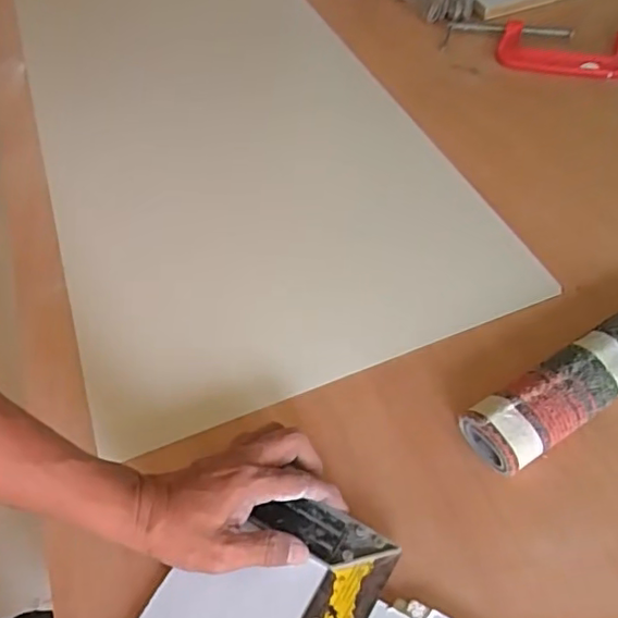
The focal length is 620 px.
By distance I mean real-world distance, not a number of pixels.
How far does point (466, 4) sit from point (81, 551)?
86.8cm

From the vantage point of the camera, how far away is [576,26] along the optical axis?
870 millimetres

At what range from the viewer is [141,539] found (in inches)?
16.84

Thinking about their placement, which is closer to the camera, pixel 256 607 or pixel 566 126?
pixel 256 607

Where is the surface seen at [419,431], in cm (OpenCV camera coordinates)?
(9.4, 10.5, 53.6)

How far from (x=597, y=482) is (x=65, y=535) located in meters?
0.417

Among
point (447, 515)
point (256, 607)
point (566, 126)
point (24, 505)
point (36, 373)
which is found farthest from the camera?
point (566, 126)

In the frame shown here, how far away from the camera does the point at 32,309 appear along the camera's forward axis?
0.647 m

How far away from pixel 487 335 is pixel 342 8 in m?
0.688

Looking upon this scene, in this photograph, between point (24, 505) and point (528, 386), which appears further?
point (528, 386)

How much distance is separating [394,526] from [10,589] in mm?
1000

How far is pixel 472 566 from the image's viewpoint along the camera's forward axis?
1.534 ft

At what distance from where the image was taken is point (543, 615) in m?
0.443

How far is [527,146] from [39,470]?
0.646m

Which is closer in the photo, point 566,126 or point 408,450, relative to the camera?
point 408,450

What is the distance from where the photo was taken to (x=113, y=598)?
18.01 inches

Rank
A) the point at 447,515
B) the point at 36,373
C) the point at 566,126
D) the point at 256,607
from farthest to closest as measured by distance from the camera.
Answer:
the point at 566,126 > the point at 36,373 > the point at 447,515 > the point at 256,607

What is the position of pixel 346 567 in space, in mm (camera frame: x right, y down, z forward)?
(27, 187, 452)

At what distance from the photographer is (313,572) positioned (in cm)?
45.3

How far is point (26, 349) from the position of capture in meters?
0.638

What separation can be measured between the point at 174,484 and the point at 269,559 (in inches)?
3.37

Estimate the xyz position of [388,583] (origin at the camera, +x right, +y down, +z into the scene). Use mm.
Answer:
(57, 196, 447)

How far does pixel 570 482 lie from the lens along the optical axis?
19.65 inches
